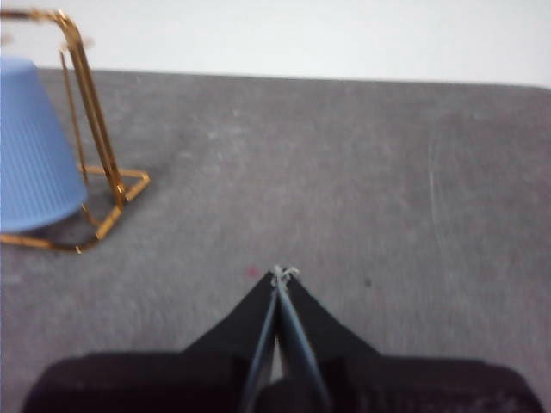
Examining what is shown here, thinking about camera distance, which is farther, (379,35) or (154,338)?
(379,35)

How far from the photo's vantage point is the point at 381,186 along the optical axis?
1.336ft

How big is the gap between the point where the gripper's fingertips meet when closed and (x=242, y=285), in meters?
0.16

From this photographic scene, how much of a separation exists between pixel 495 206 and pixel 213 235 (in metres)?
0.27

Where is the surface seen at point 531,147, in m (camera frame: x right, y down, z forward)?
(0.311, -0.072, 0.487)

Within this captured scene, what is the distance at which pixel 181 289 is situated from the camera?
0.29 metres

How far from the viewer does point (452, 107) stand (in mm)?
600

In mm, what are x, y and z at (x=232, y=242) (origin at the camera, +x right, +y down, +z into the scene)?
(-42, 32, 332)

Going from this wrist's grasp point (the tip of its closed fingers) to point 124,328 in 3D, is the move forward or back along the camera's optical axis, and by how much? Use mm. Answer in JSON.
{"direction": "forward", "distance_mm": 124}

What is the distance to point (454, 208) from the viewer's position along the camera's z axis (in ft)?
1.23

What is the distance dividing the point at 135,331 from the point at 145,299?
1.08 inches

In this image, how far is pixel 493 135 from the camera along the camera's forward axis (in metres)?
0.52

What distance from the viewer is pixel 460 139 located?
0.50 metres

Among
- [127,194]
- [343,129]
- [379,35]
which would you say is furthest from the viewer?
[379,35]

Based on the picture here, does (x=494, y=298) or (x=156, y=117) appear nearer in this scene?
(x=494, y=298)

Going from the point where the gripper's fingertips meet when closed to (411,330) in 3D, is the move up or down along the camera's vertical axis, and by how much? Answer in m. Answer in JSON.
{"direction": "down", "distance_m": 0.058}

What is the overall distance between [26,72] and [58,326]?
169mm

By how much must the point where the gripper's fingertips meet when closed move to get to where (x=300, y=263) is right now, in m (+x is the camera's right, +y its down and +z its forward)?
(0.015, 0.021, 0.177)

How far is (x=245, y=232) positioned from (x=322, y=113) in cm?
29.7

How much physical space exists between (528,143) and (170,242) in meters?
0.45

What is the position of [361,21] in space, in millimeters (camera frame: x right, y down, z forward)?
(134, -314, 666)

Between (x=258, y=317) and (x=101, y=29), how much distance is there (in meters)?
0.77

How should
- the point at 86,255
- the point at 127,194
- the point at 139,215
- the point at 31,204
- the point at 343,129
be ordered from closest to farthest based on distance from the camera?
the point at 31,204
the point at 86,255
the point at 139,215
the point at 127,194
the point at 343,129

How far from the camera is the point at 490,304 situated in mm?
279

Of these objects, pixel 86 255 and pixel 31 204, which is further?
pixel 86 255

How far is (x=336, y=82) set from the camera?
0.70m

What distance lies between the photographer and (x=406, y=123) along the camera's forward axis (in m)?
0.55
